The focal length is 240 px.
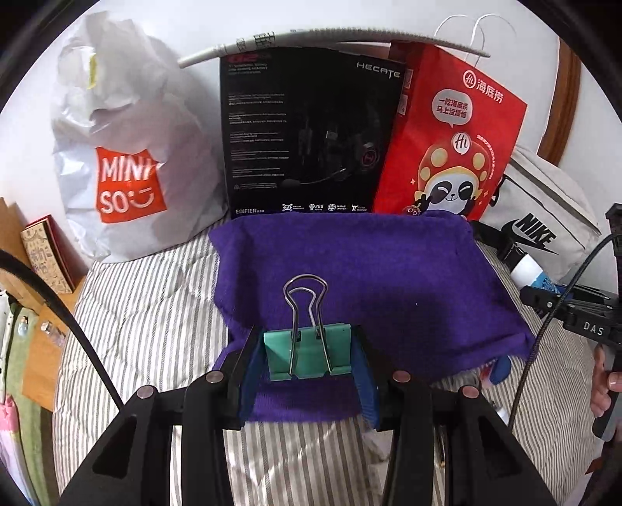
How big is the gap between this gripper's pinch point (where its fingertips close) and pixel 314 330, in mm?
26

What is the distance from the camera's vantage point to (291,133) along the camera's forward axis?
0.24m

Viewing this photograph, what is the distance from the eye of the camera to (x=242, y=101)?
204 mm

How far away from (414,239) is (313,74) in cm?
25.0

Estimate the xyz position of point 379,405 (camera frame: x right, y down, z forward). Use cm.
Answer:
(2.3, 4.3, 6.4)

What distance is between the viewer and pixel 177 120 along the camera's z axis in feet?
0.55

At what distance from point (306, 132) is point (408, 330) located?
0.25 meters

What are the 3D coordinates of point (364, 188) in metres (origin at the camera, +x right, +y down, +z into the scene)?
(0.081, -0.114, 0.315)

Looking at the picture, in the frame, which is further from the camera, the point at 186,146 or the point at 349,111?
the point at 349,111

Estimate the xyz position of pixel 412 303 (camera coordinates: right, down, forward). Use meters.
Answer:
(0.120, 0.037, 0.251)

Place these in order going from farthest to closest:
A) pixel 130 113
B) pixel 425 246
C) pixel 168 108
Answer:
pixel 425 246 → pixel 168 108 → pixel 130 113

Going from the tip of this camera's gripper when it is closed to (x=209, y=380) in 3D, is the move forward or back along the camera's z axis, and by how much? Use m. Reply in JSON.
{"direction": "back", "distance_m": 0.057}

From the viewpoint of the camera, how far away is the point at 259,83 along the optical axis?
0.19 m

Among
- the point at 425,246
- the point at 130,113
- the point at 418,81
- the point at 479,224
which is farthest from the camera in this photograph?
the point at 479,224

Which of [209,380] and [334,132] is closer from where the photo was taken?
[209,380]

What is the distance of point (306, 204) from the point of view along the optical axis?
12.73 inches

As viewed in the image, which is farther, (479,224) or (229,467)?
(479,224)

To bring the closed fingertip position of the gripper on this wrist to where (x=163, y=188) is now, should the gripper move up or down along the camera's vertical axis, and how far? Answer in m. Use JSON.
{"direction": "up", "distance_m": 0.115}

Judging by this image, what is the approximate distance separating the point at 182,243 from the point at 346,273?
0.708 ft

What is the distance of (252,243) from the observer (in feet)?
0.88

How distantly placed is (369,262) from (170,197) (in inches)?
9.44

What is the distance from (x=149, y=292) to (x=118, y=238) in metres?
0.08

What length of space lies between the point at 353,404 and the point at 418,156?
11.72 inches

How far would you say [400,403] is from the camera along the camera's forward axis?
6.5cm

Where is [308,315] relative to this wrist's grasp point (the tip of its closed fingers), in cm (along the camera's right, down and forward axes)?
(0.2, 1.0, 10.1)

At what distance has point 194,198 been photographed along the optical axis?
0.25m

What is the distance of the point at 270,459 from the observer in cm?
14.5
